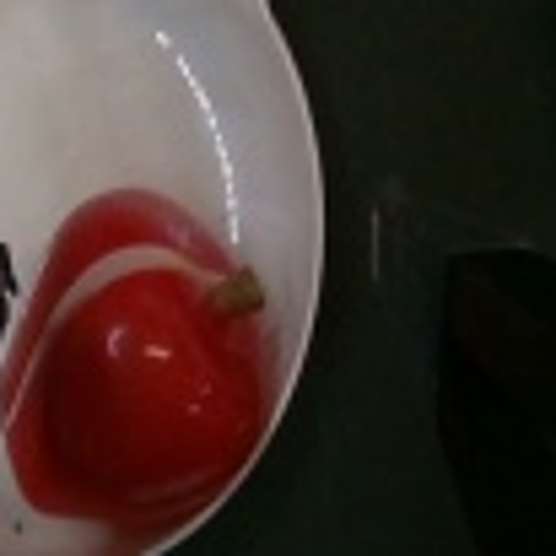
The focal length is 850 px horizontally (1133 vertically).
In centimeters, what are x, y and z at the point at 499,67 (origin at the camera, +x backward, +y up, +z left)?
(-26.2, 4.8, -6.7)

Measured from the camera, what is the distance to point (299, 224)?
0.228 meters

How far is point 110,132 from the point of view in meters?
0.236

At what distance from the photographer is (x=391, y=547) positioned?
0.830ft

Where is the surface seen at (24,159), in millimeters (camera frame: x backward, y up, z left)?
(-231, 25, 71)

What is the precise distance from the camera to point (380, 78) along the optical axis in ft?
0.837

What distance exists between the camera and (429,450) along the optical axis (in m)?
0.256

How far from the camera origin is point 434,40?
0.848ft

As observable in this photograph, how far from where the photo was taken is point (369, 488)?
0.827 feet

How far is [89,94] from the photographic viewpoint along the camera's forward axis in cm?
23.5

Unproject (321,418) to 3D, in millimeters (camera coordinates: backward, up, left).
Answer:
(-250, -29, -12)

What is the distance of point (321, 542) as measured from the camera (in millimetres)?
248
